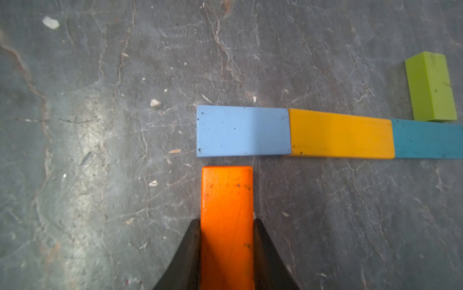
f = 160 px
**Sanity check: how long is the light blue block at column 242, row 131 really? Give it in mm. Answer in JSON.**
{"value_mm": 59}

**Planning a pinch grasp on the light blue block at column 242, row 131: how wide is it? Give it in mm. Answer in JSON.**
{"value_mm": 28}

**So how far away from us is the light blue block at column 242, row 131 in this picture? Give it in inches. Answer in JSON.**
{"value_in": 3.9}

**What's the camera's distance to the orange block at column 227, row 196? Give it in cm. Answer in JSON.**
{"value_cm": 8.7}

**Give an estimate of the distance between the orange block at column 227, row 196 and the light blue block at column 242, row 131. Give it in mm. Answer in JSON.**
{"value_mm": 37}

